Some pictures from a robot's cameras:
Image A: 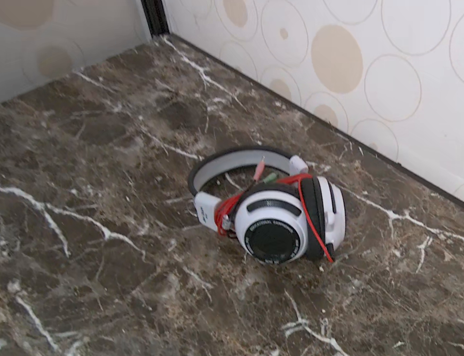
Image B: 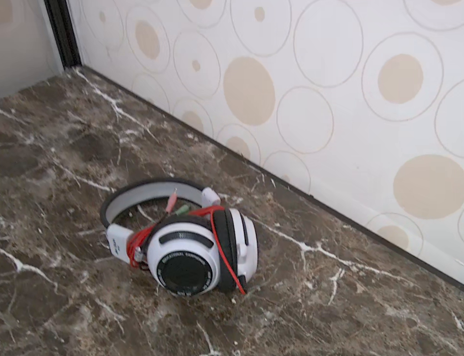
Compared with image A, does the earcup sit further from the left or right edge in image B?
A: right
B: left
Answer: A: right
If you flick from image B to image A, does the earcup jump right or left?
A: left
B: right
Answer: B: right
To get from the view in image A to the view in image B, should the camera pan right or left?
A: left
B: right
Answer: B: right
